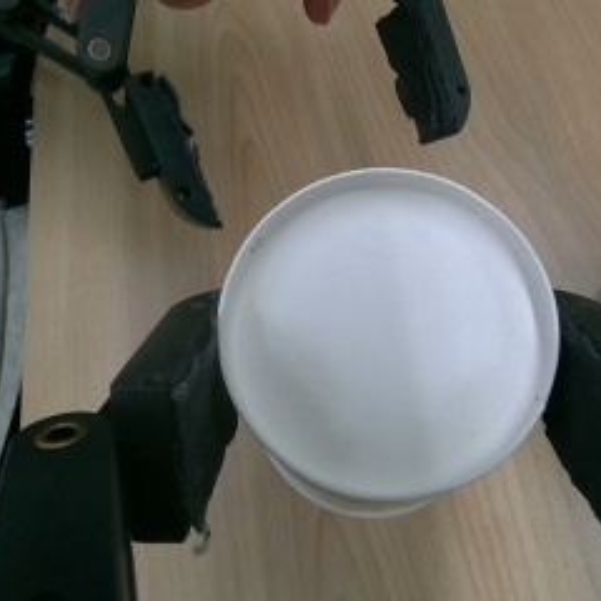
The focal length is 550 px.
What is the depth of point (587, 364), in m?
0.080
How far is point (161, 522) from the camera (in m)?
0.072
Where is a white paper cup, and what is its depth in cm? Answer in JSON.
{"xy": [389, 311], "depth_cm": 8.5}
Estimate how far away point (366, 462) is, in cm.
7.8
